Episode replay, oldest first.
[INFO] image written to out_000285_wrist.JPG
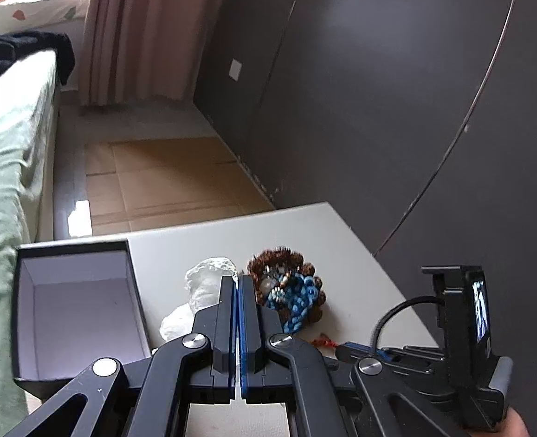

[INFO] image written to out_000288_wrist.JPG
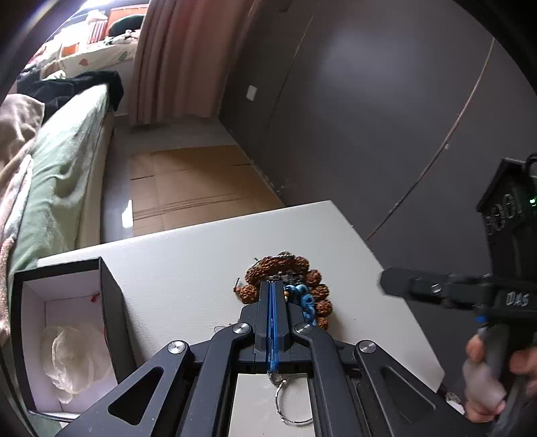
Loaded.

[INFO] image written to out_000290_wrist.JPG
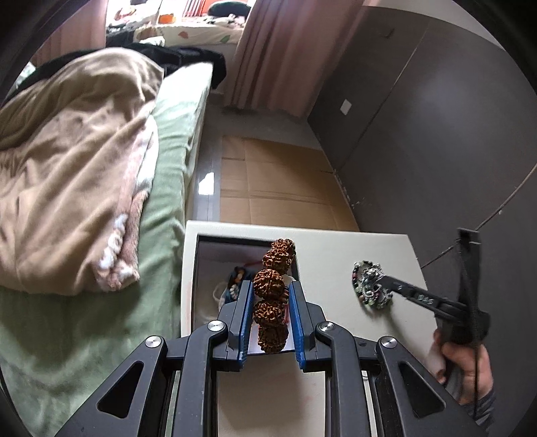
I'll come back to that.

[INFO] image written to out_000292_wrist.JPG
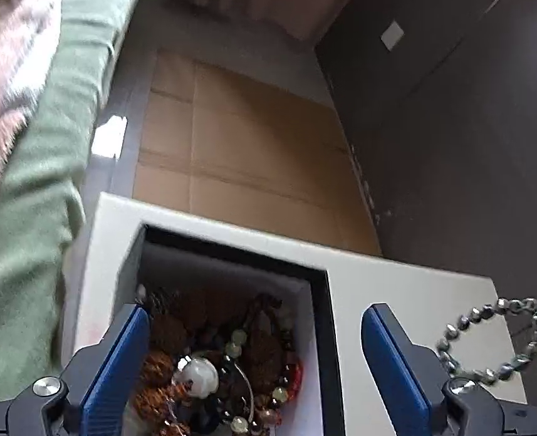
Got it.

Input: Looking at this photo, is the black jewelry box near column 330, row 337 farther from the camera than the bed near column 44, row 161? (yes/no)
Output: No
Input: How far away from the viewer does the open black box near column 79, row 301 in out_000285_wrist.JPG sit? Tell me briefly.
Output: Looks like 21.5 cm.
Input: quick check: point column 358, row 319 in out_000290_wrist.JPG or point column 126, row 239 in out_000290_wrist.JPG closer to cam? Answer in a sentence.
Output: Point column 126, row 239 in out_000290_wrist.JPG is closer.
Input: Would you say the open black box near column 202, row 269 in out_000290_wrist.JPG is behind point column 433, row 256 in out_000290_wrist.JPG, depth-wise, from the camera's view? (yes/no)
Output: No
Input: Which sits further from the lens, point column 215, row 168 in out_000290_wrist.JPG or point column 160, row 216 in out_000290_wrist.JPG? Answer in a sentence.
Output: That's point column 215, row 168 in out_000290_wrist.JPG.
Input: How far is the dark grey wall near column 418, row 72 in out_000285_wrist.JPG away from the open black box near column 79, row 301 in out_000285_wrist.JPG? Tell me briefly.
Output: 81.1 cm or so.
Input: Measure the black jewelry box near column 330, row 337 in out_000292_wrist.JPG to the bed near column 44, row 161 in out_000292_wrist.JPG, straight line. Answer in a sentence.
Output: My estimate is 21.5 cm.
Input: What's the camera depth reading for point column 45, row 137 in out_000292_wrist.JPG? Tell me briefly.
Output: About 24.1 cm.
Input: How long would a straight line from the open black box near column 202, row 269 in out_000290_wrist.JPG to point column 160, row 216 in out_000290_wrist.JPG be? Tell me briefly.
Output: Best guess: 12.1 cm.
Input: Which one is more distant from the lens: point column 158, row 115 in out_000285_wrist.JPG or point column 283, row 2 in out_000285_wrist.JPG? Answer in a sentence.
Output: The farther one is point column 158, row 115 in out_000285_wrist.JPG.
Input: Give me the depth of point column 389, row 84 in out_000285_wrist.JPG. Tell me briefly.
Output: Maybe 67.0 cm.
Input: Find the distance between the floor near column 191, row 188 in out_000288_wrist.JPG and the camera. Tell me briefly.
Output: 90.1 cm, roughly.
